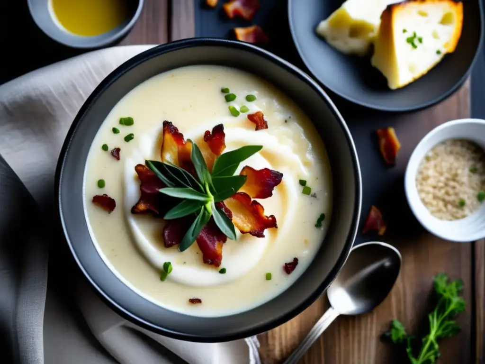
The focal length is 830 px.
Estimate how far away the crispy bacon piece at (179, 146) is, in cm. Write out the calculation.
Endpoints: (163, 121), (195, 175)
Actual size ≈ 3.4 cm
Size in pixels = √((195 − 163)² + (175 − 121)²) = 63 px
Depth = focal length × actual size / size in pixels = 830 × 3.4 / 63 = 44.8 cm
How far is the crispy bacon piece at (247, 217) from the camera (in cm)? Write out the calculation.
Endpoints: (223, 201), (264, 236)
Actual size ≈ 2.9 cm
Size in pixels = √((264 − 223)² + (236 − 201)²) = 54 px
Depth = focal length × actual size / size in pixels = 830 × 2.9 / 54 = 44.6 cm
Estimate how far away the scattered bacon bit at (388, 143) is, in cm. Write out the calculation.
Endpoints: (386, 127), (393, 165)
Actual size ≈ 2.5 cm
Size in pixels = √((393 − 386)² + (165 − 127)²) = 39 px
Depth = focal length × actual size / size in pixels = 830 × 2.5 / 39 = 53.2 cm
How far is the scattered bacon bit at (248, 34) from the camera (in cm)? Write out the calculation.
Endpoints: (234, 37), (265, 34)
Actual size ≈ 2.0 cm
Size in pixels = √((265 − 234)² + (37 − 34)²) = 31 px
Depth = focal length × actual size / size in pixels = 830 × 2.0 / 31 = 53.5 cm
